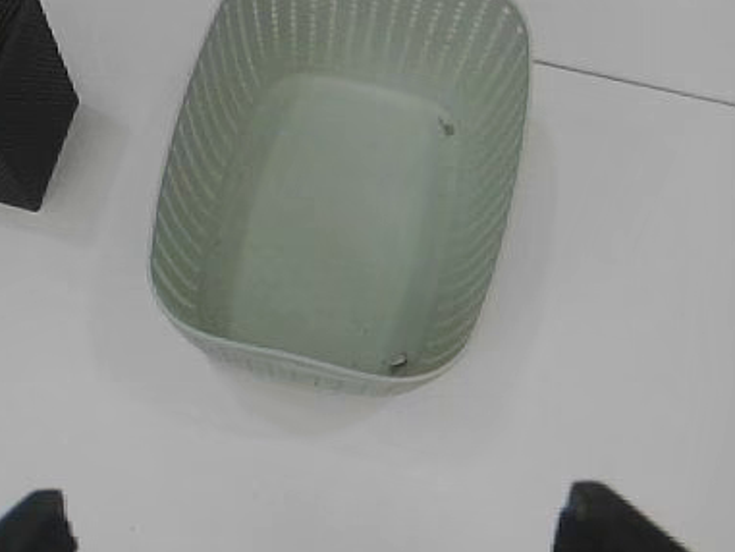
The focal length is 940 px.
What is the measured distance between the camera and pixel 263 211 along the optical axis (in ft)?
1.693

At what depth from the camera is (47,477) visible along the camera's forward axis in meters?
0.458

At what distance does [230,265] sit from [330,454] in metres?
0.114

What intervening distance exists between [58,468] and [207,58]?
0.213 m

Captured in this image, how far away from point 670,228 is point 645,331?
2.45 inches

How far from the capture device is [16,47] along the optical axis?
424 millimetres

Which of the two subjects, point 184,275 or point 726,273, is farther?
point 726,273

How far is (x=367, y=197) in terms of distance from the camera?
0.524 meters

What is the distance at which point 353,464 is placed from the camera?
47.5 centimetres

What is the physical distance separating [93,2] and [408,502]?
336 millimetres

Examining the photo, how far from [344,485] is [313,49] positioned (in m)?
0.238

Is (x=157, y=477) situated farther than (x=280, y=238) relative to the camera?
No

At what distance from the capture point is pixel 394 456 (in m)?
0.478

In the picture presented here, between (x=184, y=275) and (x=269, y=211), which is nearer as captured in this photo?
(x=184, y=275)

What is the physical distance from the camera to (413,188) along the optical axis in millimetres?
528

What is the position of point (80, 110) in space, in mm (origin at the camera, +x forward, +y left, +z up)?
(529, 161, 92)

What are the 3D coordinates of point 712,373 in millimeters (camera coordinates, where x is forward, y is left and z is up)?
(508, -181, -52)

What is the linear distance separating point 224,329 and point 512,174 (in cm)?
16.6

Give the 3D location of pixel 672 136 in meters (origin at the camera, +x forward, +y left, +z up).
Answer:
(0.555, -0.173, 0.079)

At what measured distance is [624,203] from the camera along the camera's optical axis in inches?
21.18

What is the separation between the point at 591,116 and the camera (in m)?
0.555
